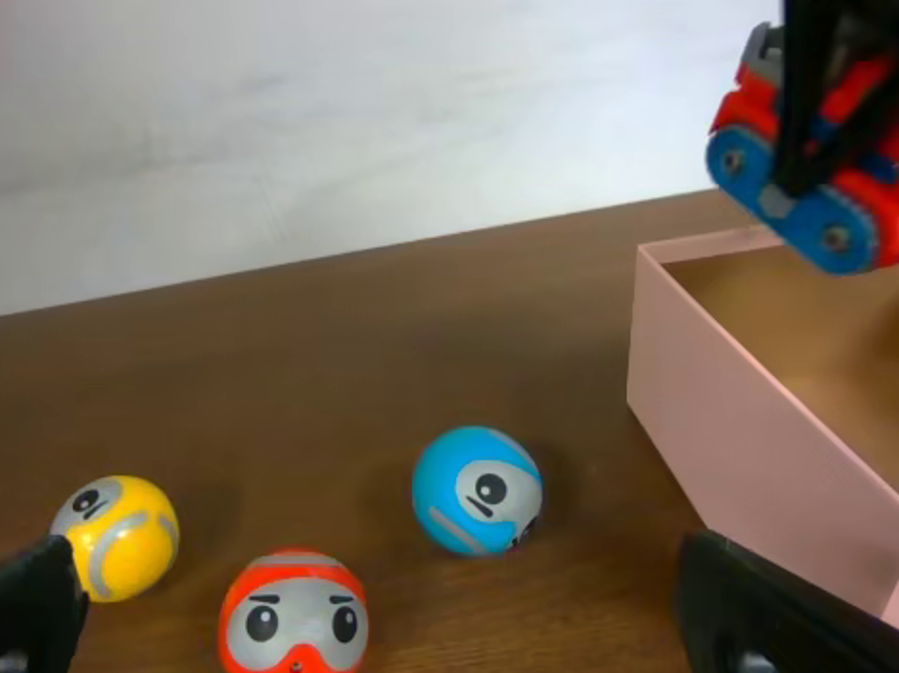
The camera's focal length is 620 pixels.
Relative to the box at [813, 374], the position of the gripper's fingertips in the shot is lower.
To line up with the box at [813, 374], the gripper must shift right.
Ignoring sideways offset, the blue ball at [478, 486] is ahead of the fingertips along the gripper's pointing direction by 0.140 m.
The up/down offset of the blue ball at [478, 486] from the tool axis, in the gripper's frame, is 0.097 m down.
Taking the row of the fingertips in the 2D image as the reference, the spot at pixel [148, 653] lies below it.
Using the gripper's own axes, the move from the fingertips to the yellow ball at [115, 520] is 0.119 m left, 0.119 m down and 0.143 m forward.
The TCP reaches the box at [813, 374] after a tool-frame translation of 0.252 m right, 0.102 m down and 0.247 m forward.
